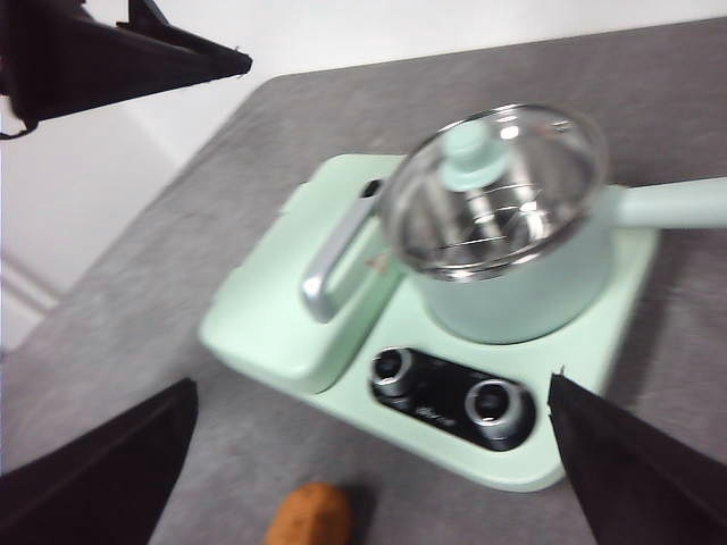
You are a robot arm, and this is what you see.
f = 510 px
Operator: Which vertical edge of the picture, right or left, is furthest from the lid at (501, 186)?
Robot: left
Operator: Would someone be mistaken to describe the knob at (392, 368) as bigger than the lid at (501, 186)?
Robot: yes
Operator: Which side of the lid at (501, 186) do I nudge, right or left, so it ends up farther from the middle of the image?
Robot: left
